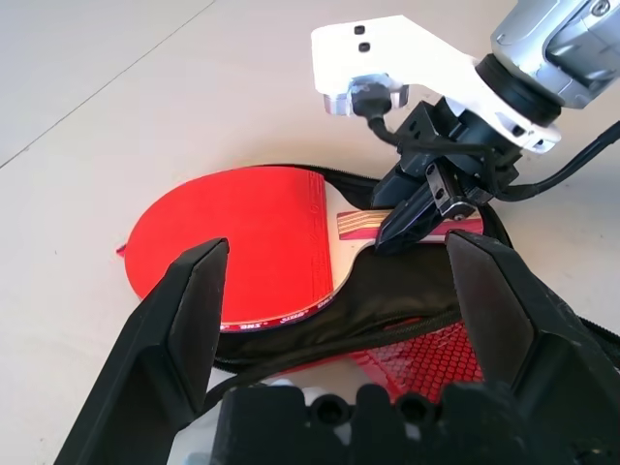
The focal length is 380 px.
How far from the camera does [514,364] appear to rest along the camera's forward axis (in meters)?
0.081

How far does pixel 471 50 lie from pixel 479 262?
445 mm

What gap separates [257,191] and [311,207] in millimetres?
46

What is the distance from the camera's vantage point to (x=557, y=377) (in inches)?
2.92

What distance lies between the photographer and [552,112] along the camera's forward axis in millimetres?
198

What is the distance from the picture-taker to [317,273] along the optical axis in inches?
10.06

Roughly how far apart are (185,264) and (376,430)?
6.2cm

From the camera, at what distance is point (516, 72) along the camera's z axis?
188mm

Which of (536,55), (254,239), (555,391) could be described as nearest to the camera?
(555,391)

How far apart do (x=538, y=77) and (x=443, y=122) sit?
2.23 inches

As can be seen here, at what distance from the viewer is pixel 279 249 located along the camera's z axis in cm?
26.8

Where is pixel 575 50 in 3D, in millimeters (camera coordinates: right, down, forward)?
(120, -83, 172)

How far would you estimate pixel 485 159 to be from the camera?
0.205 m

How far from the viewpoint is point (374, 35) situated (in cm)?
18.9

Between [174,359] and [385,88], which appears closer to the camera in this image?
[174,359]

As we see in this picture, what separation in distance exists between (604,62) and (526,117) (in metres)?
0.036

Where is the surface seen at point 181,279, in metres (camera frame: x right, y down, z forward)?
(-0.031, 0.011, 0.094)

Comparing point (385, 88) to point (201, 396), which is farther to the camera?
point (385, 88)

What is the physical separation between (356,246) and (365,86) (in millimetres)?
116

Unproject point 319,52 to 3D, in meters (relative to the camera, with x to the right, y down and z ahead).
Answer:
(0.004, -0.091, 0.190)

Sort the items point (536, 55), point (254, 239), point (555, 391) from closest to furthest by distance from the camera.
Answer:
point (555, 391), point (536, 55), point (254, 239)

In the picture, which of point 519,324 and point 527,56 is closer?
point 519,324

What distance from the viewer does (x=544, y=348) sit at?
0.245 feet
